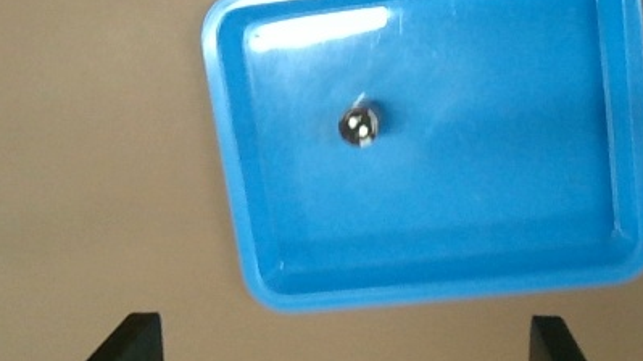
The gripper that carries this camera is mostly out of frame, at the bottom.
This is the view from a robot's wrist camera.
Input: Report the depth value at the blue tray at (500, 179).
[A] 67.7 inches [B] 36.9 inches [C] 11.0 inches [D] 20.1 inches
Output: D
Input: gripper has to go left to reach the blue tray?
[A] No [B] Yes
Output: A
